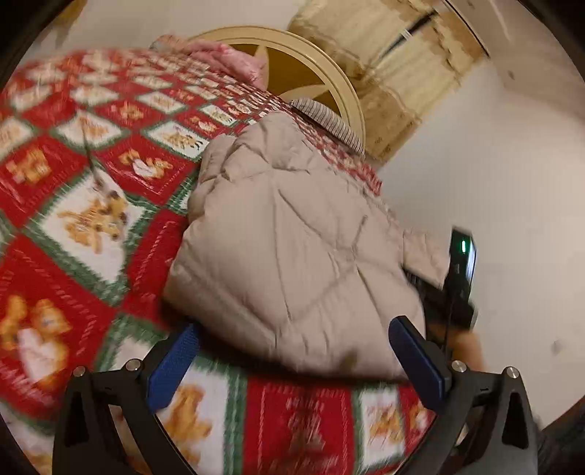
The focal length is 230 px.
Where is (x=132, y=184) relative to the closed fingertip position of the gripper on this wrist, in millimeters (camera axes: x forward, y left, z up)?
(17, 136, 91)

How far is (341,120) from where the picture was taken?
1.371 m

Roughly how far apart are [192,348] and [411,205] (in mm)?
2254

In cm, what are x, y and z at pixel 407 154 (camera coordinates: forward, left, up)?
(182.1, -109.1, 93.4)

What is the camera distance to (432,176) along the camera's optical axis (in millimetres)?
1764

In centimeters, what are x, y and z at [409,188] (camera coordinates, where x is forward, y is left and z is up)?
(202.9, -117.7, 64.4)

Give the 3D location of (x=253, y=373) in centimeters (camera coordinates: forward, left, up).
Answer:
(12.9, 2.6, -7.9)

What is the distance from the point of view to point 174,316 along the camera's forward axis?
119 mm

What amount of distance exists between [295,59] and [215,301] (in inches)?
74.68

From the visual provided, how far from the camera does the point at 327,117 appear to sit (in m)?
1.309

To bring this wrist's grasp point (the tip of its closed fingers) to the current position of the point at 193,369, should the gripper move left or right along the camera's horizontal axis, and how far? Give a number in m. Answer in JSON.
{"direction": "left", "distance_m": 0.058}

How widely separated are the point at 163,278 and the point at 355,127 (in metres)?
1.945

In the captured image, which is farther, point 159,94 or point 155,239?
point 159,94

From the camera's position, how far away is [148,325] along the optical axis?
10.4 cm

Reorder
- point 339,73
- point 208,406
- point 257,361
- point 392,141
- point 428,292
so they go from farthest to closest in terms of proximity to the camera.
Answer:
point 392,141, point 339,73, point 428,292, point 257,361, point 208,406

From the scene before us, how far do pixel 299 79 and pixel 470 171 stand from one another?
1.578 metres

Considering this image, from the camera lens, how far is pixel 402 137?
5.480 ft

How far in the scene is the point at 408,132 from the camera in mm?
1632

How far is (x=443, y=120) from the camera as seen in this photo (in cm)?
152.8

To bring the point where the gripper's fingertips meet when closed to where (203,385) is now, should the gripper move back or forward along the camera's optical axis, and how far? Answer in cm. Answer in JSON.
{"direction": "back", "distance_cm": 2.6}

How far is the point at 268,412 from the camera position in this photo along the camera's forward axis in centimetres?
11.4

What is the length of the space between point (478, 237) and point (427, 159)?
103.2cm

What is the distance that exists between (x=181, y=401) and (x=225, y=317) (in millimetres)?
57

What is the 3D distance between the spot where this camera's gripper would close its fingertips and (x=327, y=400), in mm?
85

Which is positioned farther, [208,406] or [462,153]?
[462,153]

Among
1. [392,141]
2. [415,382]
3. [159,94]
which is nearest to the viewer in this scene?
[415,382]

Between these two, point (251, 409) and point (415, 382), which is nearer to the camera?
point (415, 382)
